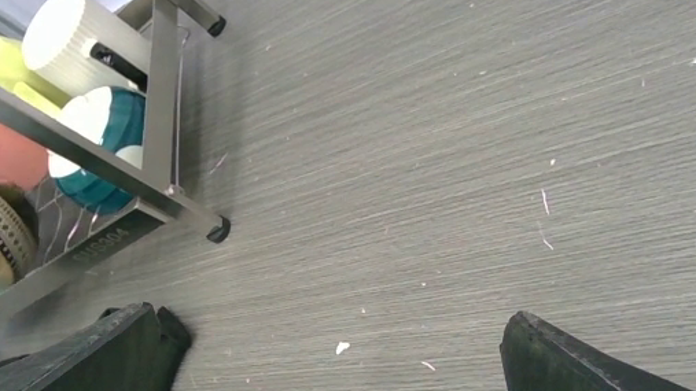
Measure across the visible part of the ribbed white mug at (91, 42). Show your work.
True size ~ 8.1 cm
Opposite edges: (62, 88), (111, 12)
Size in pixels = sqrt((111 - 62)**2 + (88 - 12)**2) = 90 px
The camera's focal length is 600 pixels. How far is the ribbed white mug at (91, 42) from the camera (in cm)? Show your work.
Depth = focal length * true size / size in pixels = 600 * 8.1 / 90 = 54.0 cm
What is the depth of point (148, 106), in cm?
49.5
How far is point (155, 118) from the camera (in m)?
0.49
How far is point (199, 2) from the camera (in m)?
0.60
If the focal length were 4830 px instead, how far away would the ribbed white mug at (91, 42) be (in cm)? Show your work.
Depth = focal length * true size / size in pixels = 4830 * 8.1 / 90 = 434.7 cm
